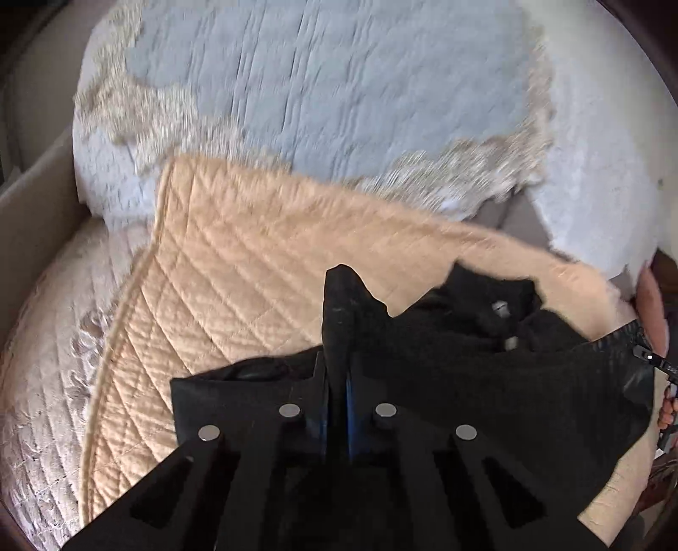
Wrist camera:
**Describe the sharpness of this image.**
Somewhat soft and slightly blurry.

**At what distance from the camera does the peach quilted cover at x=263, y=271 appear (inches)?**
8.5

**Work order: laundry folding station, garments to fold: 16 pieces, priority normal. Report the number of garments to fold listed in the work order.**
The work order lists 16 pieces to fold.

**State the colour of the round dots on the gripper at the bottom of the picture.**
The round dots are light grey.

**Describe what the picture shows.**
A black gripper is over a dark piece of clothing lying on a peach quilted cover, with a pale blue, lace-trimmed fabric behind it.

